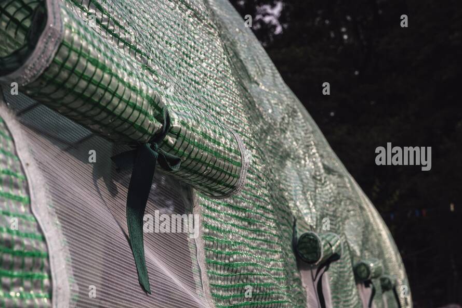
Query: I'm wondering whether the green fabric tie at (142, 191) is less wide than 4 cm.
[1] No
[2] Yes
Result: 2
Query: Which one is more in the foreground, the white fabric trim at (55, 270) or the green fabric tie at (142, 191)?
[1] the green fabric tie
[2] the white fabric trim
Result: 2
